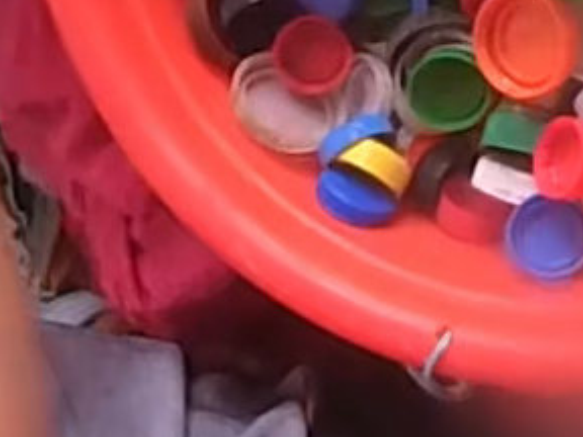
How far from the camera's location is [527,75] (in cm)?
42.3

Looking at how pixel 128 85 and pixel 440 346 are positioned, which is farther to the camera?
pixel 128 85

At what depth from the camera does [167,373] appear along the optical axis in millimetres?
451

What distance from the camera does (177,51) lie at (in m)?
0.46

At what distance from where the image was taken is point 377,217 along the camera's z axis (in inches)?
17.70

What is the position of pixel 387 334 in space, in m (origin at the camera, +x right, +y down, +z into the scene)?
(0.033, 0.040, 0.407)

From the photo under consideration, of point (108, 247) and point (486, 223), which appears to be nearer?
point (486, 223)

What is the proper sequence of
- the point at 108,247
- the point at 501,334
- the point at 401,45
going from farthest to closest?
the point at 108,247 → the point at 401,45 → the point at 501,334

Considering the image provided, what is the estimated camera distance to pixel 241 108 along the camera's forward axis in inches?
17.86

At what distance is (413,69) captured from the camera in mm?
442

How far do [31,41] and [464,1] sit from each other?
0.19 meters

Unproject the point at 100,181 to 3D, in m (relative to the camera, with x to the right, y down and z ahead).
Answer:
(-0.081, -0.017, 0.533)

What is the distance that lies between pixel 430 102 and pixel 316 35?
0.05m

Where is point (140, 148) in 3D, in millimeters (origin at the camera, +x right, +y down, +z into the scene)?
(-53, -25, 439)

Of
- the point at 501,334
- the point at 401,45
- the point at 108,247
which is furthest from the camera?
the point at 108,247

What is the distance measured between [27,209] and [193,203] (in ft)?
1.19

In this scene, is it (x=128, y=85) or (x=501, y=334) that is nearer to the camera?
(x=501, y=334)

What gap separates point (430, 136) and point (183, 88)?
9.6 cm

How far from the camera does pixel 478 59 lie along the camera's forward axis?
42.8cm

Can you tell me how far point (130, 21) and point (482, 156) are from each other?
0.459ft

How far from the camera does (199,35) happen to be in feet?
1.51

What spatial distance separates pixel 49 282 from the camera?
0.73m

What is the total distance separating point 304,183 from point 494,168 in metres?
0.07
